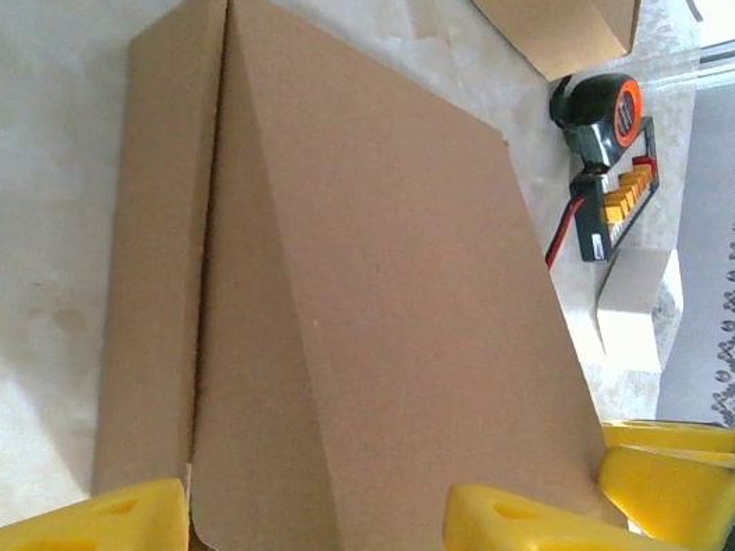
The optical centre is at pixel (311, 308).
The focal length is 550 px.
If the gripper had to move its fingertip point to the tape measure, what x, y, z displacement in meters along the camera axes (x right, y down, z forward) would that be?
Answer: (0.192, -0.163, 0.269)
